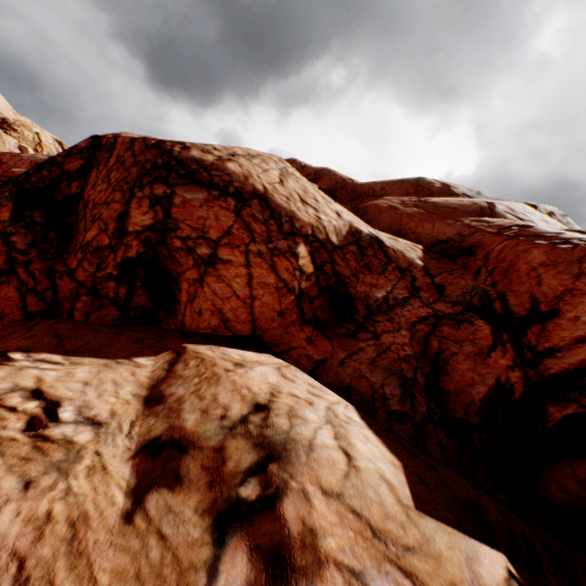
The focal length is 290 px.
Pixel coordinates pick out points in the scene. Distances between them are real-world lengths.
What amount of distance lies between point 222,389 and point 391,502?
3.12m

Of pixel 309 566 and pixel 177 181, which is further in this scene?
pixel 177 181

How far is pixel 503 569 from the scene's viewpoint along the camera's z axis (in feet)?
12.9

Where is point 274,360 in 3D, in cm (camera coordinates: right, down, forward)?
(-45, 162, 704)

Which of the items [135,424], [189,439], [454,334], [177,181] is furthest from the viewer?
[454,334]

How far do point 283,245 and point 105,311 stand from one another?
499 cm

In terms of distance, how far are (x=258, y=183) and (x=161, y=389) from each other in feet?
20.6

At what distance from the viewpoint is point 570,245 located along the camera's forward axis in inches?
344

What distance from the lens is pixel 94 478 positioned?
379 cm

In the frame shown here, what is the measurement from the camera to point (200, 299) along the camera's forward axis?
802 centimetres

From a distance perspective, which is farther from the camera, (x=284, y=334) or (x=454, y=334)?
(x=454, y=334)

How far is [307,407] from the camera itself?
5.20m

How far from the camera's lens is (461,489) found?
15.5 feet

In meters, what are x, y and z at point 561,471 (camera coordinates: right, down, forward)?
(8.00, 5.30, 8.72)

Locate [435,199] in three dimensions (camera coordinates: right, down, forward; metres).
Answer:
(8.10, -5.34, 16.67)

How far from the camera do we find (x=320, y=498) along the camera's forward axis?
3.75 metres

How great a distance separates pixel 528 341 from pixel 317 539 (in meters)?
8.70

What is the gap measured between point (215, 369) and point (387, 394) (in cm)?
494

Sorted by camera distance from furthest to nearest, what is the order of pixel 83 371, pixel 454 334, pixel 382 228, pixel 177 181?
pixel 382 228
pixel 454 334
pixel 177 181
pixel 83 371

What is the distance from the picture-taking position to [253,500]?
143 inches

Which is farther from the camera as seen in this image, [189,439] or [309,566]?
[189,439]

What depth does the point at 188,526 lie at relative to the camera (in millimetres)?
3391

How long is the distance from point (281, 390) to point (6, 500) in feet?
12.3
